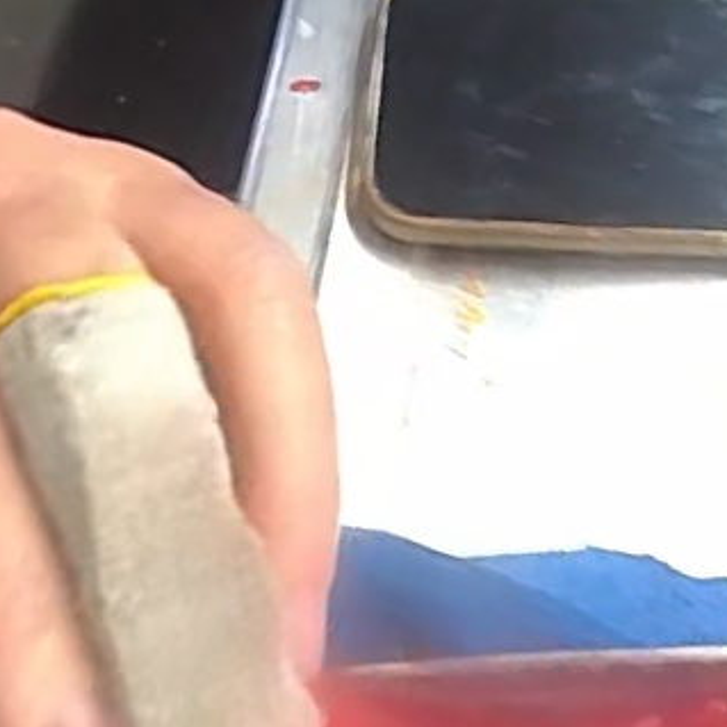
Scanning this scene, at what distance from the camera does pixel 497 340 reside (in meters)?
0.28

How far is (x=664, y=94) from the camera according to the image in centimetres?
29.2

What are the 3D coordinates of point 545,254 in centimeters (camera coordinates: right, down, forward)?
(4.2, -2.5, 28.8)

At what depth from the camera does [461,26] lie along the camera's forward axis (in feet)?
1.00

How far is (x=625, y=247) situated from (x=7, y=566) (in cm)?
16.7

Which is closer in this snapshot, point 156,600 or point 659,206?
point 156,600

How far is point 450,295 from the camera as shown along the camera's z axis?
290mm

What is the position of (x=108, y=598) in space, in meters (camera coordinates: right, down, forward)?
(-0.027, 0.025, 0.151)

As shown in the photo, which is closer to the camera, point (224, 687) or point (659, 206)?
point (224, 687)

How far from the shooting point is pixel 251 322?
0.17 m

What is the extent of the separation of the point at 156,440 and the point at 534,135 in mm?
159

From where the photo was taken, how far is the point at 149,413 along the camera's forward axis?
6.20 inches

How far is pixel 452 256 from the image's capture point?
292 mm

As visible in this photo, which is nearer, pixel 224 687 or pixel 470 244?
pixel 224 687

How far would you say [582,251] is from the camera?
11.21 inches

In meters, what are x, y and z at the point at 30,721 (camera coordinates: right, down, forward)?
(-0.035, 0.038, 0.153)

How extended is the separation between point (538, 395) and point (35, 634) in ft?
0.49

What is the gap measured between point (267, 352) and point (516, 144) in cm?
13.2

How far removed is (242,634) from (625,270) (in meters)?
0.16

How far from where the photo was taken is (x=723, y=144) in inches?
11.26
